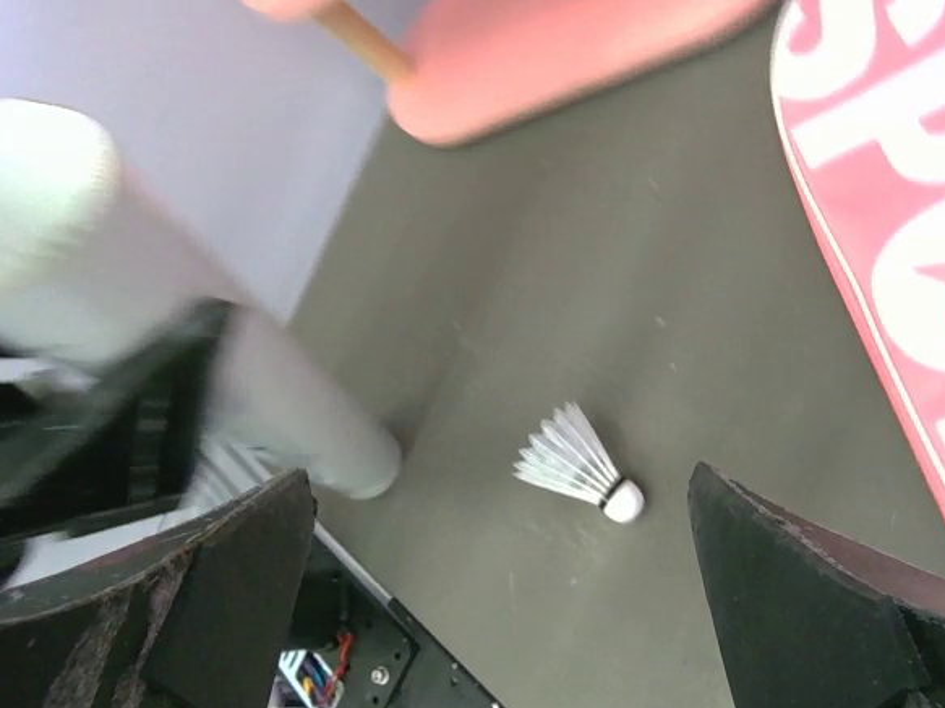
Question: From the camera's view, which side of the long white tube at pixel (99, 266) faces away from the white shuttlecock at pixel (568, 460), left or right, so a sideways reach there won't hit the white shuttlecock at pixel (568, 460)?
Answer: left

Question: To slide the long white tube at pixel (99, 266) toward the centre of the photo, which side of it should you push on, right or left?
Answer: left

